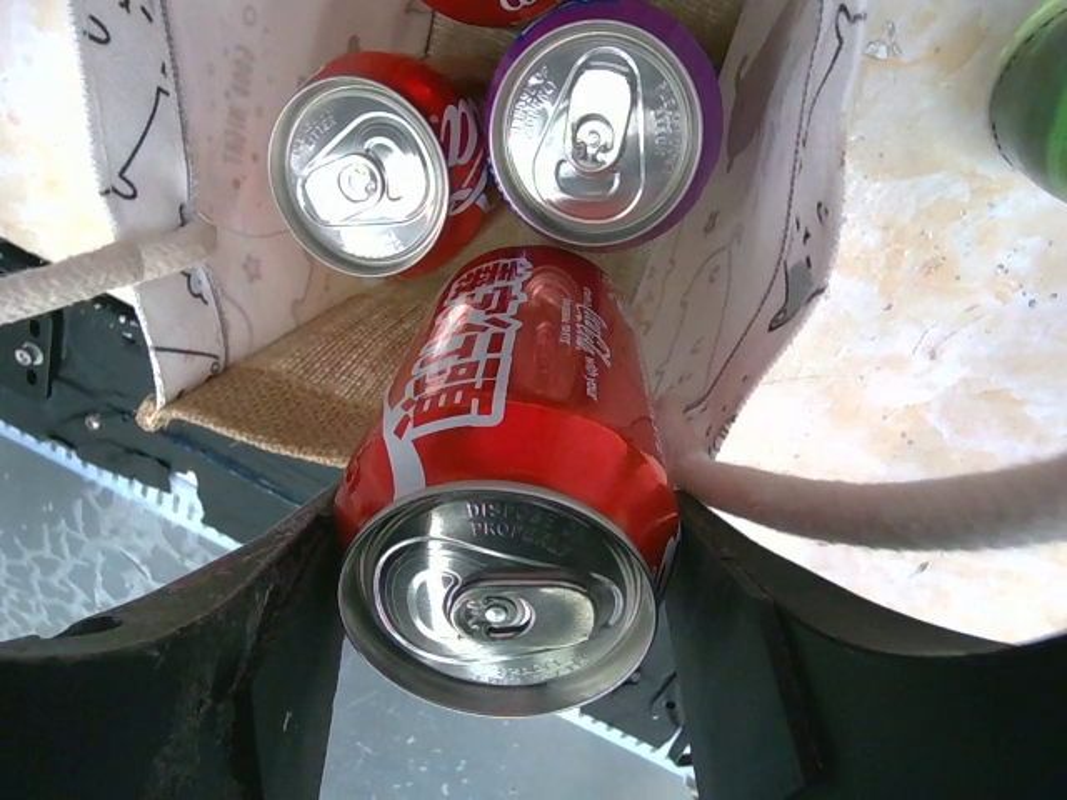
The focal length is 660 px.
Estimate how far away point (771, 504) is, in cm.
11.2
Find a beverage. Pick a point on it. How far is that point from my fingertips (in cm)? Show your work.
Where the fingertips would meet: at (516, 494), depth ≈ 14.9 cm
Beverage: at (499, 500), depth ≈ 10.0 cm
Ahead = object depth - fingertip depth = 10.0 - 14.9 = -4.9 cm
Right of the fingertips ≈ -0.2 cm
Down from the fingertips ≈ -0.6 cm
Straight-line distance = √(ahead² + right² + down²) = √((-4.9)² + (-0.2)² + (-0.6)²) = 4.9 cm
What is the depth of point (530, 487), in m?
0.099
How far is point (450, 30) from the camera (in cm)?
26.5
